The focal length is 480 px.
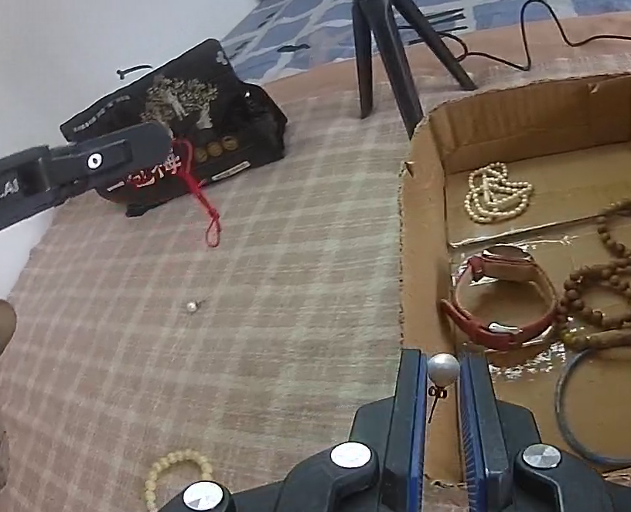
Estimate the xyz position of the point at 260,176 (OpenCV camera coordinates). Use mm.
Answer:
(-57, -80, 481)

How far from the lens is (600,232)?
0.253 m

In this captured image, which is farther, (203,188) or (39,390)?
(203,188)

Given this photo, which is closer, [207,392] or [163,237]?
[207,392]

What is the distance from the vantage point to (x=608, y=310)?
224 millimetres

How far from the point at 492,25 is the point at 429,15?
0.443 feet

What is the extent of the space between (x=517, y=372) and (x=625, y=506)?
18.1cm

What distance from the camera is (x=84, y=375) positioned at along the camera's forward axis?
1.319 feet

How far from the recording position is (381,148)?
1.397 ft

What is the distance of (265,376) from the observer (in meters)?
0.311

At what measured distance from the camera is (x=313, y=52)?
27.03 inches

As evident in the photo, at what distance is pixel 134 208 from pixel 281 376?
0.347 m

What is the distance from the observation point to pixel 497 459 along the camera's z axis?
7.1 centimetres

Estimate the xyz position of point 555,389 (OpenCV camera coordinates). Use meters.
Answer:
(0.118, 0.070, 0.212)

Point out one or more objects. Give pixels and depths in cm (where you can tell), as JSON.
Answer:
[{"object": "small silver-grey ball stud earring", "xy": [441, 368], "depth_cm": 11.8}, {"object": "red-strapped wristwatch", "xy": [501, 301], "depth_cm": 26.1}, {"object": "blue-grey bangle", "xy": [617, 409]}, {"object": "tiny pearl-like stud", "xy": [192, 306], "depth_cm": 39.0}, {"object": "cream bead strand", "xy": [497, 194]}, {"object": "cream beaded bracelet", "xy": [178, 479]}]

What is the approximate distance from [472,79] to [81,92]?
2.130ft

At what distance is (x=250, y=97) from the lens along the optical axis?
1.471 feet

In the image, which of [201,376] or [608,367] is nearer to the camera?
[608,367]
